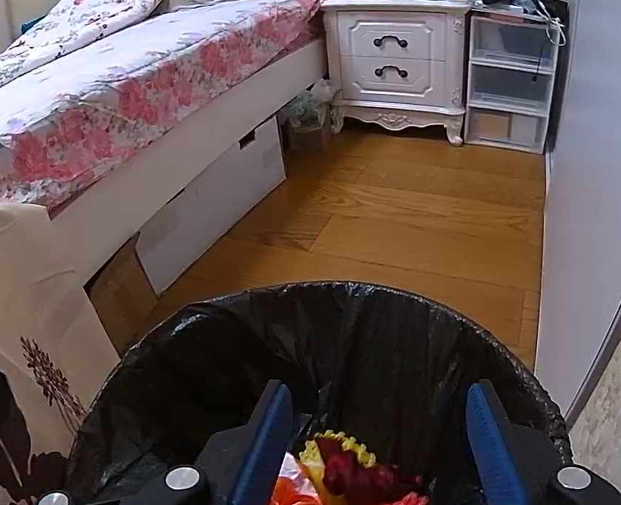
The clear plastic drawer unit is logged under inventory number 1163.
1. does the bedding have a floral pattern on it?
Yes, it has a floral pattern.
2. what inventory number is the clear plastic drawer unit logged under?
Number 1163
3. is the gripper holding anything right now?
No, the jaws are open and nothing is gripped between them.
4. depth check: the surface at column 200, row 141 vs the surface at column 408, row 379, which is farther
the surface at column 200, row 141
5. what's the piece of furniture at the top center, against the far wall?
It's a white nightstand with two drawers.
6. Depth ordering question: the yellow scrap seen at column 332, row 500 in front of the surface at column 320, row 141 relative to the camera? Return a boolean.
true
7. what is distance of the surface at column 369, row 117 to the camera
172.9 cm
